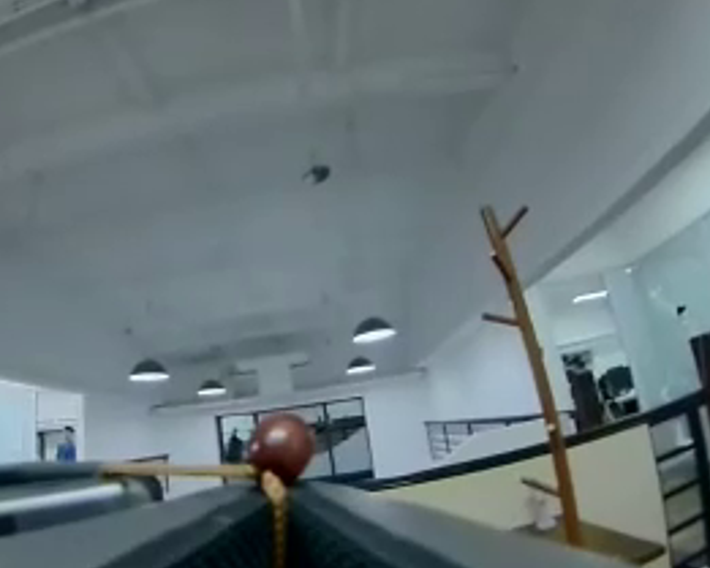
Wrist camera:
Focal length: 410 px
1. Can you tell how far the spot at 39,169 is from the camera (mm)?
Roughly 2786 millimeters.
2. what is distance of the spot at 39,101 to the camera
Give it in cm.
Roughly 227.5 centimeters.
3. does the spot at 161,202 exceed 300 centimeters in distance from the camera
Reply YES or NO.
YES.
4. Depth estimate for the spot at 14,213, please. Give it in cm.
Roughly 312.9 centimeters.
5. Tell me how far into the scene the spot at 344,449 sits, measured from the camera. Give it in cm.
Roughly 691.6 centimeters.
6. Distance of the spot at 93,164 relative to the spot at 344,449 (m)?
Roughly 5.932 meters.
